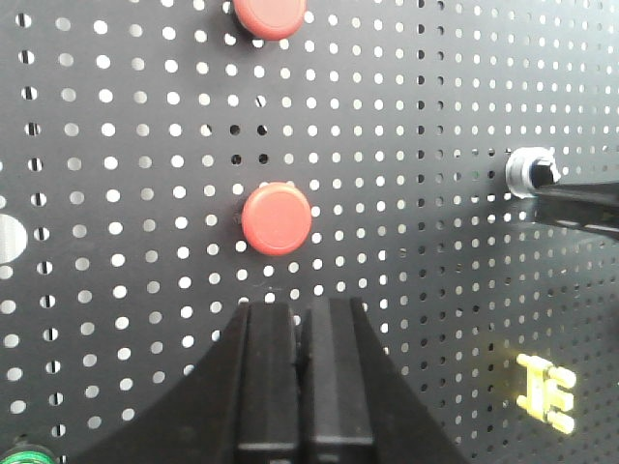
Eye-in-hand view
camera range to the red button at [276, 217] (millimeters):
253
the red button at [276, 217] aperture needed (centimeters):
3.8
